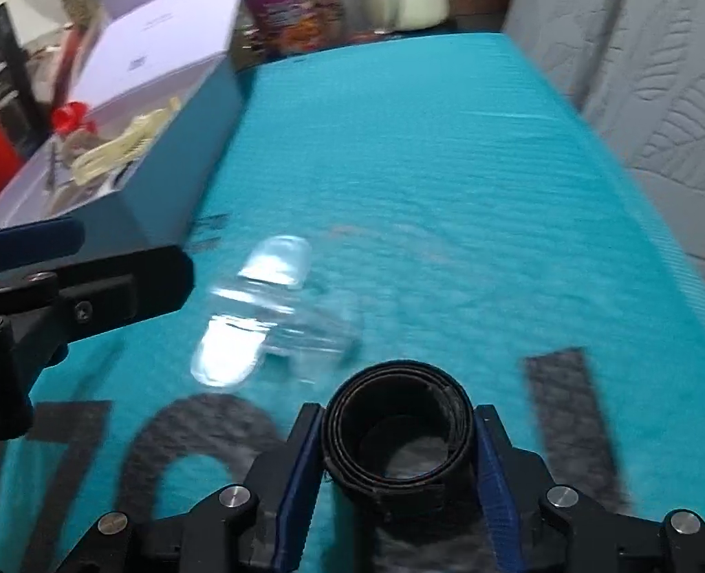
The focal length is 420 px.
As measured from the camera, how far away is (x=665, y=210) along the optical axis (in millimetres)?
259

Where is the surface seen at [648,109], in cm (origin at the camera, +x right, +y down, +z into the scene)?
(24.8, -15.7, 27.4)

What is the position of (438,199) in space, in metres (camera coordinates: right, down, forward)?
(0.043, -0.044, 0.208)

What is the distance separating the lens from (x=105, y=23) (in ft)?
1.454

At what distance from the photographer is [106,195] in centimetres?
18.7

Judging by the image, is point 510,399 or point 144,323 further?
point 144,323

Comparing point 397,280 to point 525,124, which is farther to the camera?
point 525,124

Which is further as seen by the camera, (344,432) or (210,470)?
(210,470)

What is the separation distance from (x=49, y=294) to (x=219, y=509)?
0.186 feet

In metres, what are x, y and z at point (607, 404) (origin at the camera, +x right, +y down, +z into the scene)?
(0.083, 0.039, 0.117)

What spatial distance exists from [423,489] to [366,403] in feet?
0.114

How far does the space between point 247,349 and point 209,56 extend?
0.299 meters

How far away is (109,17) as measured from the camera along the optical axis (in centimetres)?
44.1

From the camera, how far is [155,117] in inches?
12.53

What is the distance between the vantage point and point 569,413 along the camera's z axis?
121 millimetres

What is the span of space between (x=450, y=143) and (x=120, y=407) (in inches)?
8.97

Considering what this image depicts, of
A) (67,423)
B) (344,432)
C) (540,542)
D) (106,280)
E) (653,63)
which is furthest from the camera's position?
(653,63)

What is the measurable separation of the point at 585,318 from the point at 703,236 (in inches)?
7.32

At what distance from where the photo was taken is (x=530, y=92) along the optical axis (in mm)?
258

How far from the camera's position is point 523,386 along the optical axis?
133mm

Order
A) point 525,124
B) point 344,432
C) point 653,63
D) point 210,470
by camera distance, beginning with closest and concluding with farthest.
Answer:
point 344,432 → point 210,470 → point 525,124 → point 653,63

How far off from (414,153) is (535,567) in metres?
0.225

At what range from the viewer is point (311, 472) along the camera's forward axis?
3.85 inches
